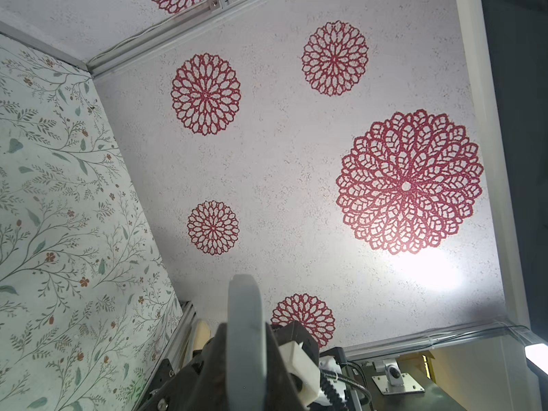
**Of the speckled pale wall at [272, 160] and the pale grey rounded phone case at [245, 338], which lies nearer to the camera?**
The pale grey rounded phone case

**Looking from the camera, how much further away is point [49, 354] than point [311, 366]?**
12 cm

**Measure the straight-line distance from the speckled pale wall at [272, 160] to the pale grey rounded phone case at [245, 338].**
64 cm

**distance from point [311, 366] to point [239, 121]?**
60 cm

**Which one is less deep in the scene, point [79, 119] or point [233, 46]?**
Point [79, 119]

